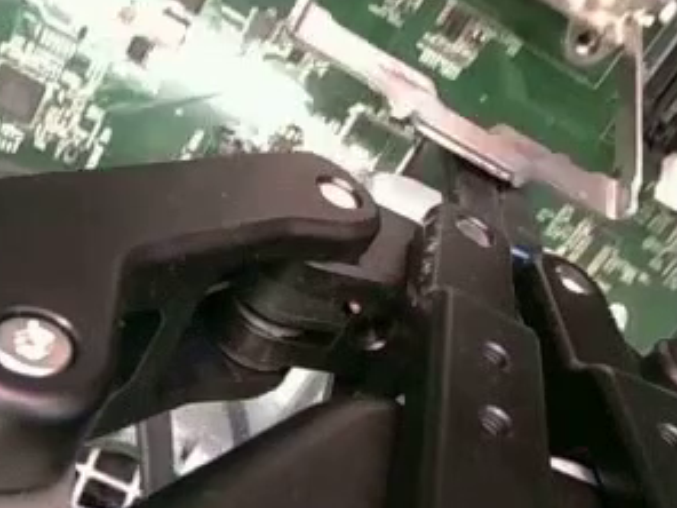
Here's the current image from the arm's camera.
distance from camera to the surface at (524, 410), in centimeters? ~8.6cm
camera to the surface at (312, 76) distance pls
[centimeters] ~19.8cm
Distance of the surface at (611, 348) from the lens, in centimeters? ~11.7cm
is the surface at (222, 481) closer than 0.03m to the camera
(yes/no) No
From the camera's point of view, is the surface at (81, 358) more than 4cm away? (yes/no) Yes
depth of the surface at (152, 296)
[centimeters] ~9.2cm
